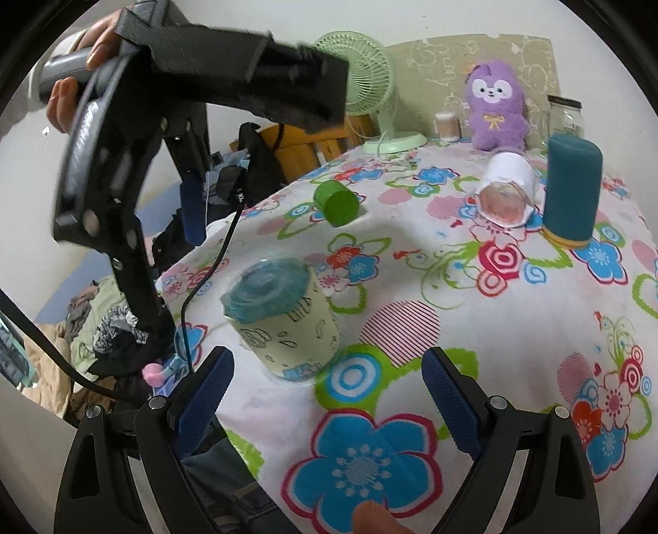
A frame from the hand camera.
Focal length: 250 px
Q1. Determine the physical width of the small green cylinder @ (336, 203). [centimeters]
A1. 4.6cm

Q2. checking depth order, the purple plush toy @ (496, 107) or the flowered cloth @ (473, 329) nearer the camera?
A2. The flowered cloth

Q3. What's nearer the camera in this picture, the pale green fan @ (370, 82) or the white cup @ (510, 191)?
A3. The white cup

